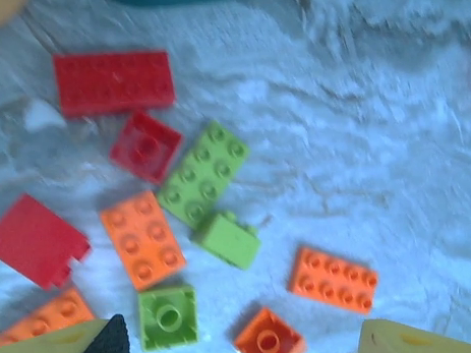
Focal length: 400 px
> For a two-finger grasp, how wide is the lime green lego at <208, 168>? Report lengths in cm.
3.1 cm
> For a two-finger grasp, how wide is the red lego at <32, 239>? Report lengths in cm.
4.0 cm
> For a two-finger grasp, how wide is the orange brick at <135, 224>? Report lengths in cm.
3.1 cm
> Please tell me how long the lime green lego at <208, 168> is. Report lengths in cm.
6.2 cm
> Please, the length of the orange brick at <135, 224>? Report lengths in cm.
4.8 cm
> What depth does the camera see the red lego at <32, 239> at? Report lengths in cm.
19.2 cm
